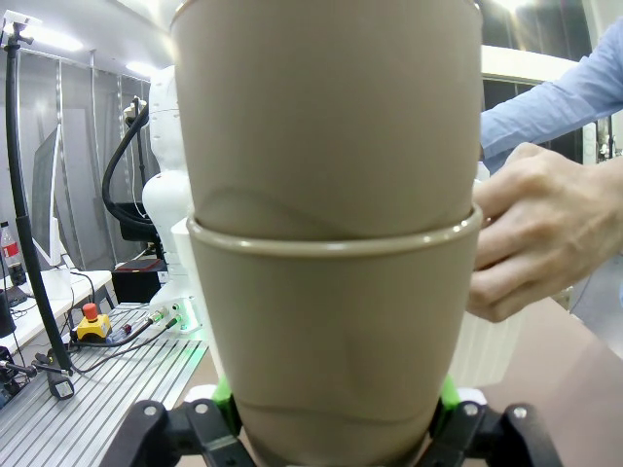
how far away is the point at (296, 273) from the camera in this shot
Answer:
About 2.6 inches.
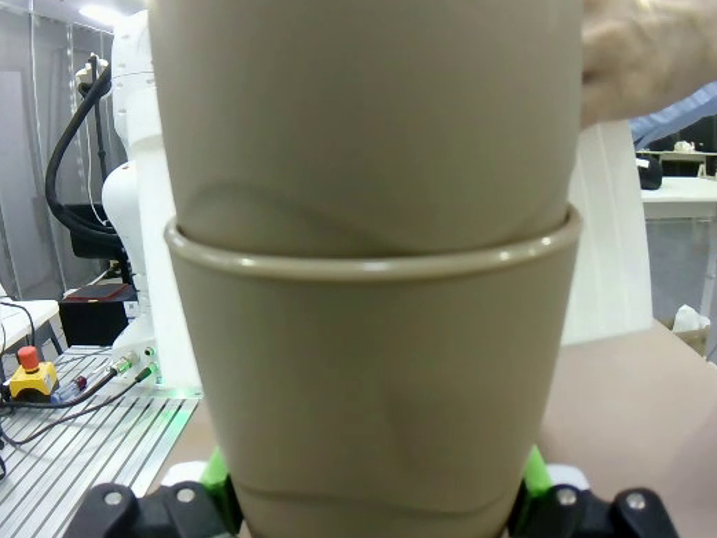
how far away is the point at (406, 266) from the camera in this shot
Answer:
About 2.4 inches.
